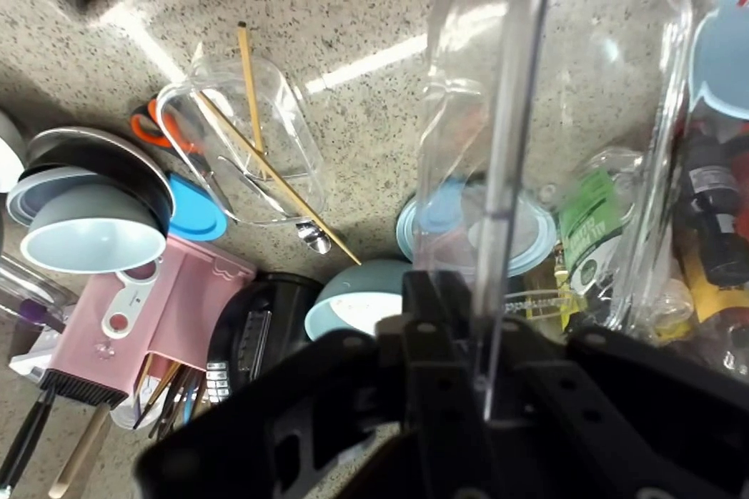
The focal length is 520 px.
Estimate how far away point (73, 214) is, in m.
0.542
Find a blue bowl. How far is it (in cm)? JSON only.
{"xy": [375, 277], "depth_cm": 65.7}
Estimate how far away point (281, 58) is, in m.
0.500
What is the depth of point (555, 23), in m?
0.434
